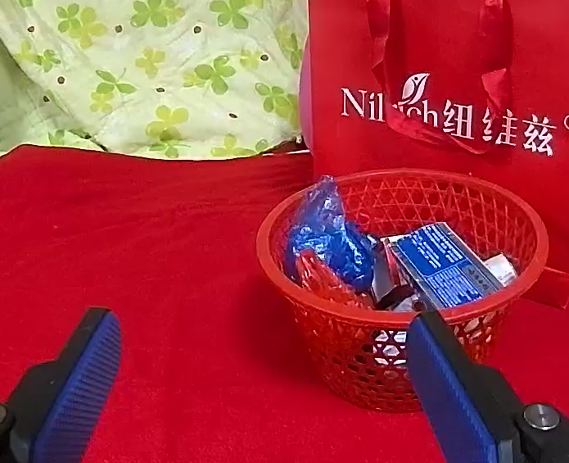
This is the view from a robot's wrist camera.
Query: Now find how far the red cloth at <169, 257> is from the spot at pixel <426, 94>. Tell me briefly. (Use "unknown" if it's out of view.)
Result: Around 38.7cm, point to point.
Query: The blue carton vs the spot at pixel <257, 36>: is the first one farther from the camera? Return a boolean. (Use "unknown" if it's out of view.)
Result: false
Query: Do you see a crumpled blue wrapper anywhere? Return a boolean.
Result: true
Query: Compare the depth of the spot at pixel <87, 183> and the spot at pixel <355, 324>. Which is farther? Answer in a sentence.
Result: The spot at pixel <87, 183> lies farther out.
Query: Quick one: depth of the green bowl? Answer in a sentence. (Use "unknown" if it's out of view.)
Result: unknown
